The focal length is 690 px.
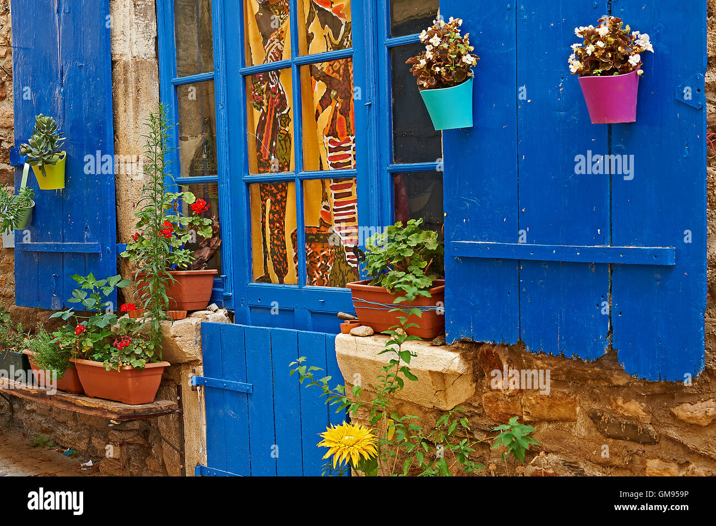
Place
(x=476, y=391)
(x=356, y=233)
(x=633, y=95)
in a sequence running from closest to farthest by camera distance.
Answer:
(x=633, y=95), (x=476, y=391), (x=356, y=233)

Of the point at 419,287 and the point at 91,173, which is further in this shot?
the point at 91,173

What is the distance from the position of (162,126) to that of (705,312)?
104 inches

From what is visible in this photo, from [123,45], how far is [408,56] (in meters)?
1.70

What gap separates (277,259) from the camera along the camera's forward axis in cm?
345

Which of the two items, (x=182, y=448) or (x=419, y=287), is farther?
(x=182, y=448)

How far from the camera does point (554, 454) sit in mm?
2482

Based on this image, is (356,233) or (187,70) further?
(187,70)

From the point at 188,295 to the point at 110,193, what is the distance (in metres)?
0.72

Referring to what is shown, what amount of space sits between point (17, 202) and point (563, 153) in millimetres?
3109

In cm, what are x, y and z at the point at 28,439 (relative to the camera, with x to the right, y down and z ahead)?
(-222, 119, 464)

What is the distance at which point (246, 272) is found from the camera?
3529 millimetres

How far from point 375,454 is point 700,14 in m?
1.79

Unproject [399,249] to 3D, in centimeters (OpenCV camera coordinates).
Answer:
(16, -5, 273)

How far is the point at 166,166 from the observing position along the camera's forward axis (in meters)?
3.79

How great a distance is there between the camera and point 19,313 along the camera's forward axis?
4.52 m

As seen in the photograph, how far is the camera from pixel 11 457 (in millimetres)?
4340

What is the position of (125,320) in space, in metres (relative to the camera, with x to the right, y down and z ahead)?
(-1.18, 0.29, 3.50)

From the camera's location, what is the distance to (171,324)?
352 centimetres

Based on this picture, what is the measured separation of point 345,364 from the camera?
2.89 metres

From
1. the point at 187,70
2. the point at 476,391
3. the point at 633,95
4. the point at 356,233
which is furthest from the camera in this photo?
the point at 187,70

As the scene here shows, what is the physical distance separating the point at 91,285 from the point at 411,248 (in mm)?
1802

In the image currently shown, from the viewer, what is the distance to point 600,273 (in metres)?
2.26
